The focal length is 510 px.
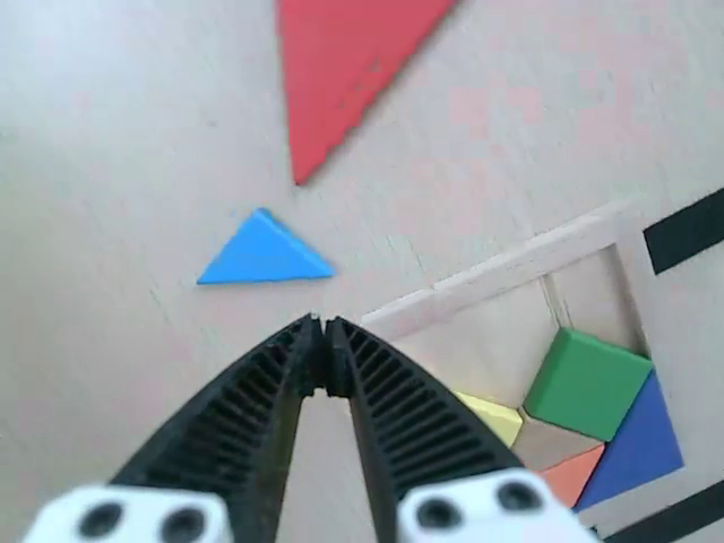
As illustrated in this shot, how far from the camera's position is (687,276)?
7.82 inches

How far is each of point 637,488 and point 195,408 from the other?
20.9 cm

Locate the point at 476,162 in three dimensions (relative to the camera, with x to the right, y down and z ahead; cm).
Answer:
(4.3, -3.6, 18.1)

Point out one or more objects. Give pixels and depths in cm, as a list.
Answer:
- small blue triangle (266, 252): 17.8 cm
- large red triangle (345, 62): 16.5 cm
- green square (587, 381): 19.8 cm
- square wooden tray (498, 273): 19.1 cm

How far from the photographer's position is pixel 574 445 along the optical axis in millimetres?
205

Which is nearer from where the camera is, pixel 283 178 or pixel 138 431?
pixel 283 178

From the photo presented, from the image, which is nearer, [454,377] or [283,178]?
[283,178]

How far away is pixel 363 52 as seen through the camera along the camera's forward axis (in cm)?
16.5

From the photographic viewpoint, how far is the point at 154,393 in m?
0.195

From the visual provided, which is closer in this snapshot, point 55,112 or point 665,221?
point 55,112

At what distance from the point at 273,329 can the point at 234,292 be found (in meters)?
0.020

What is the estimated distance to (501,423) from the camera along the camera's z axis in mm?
198

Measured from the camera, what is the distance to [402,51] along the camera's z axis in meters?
0.166

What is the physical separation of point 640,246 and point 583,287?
2.5 centimetres

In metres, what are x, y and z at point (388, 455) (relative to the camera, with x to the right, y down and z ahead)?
(0.006, 0.032, 0.088)

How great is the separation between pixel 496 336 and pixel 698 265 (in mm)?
82

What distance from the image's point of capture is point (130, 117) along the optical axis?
0.559ft

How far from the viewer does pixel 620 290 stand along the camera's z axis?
0.638 feet
